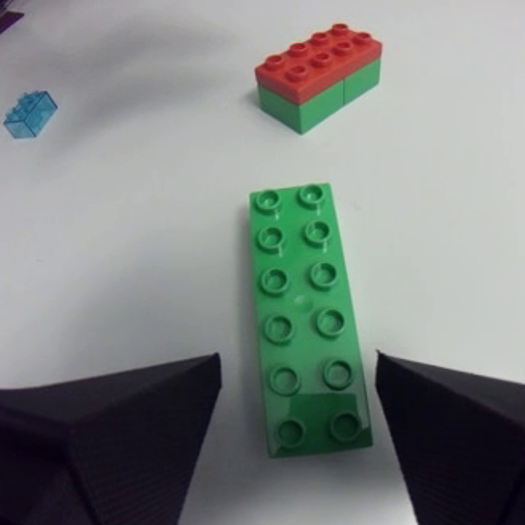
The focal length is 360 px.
Q1. I need the width of the long green brick. In centimetres, please. No need to be exact.
A1. 3

Q2. Compute the depth of the long green brick in camera coordinates. In centimetres, please. No need to be exact.
A2. 12

